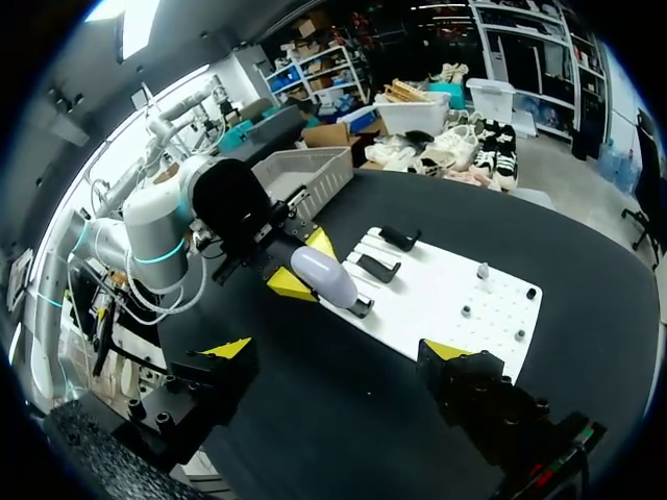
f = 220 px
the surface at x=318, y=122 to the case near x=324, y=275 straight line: 333.8 cm
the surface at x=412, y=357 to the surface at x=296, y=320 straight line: 18.2 cm
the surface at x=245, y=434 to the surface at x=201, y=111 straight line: 220.5 cm
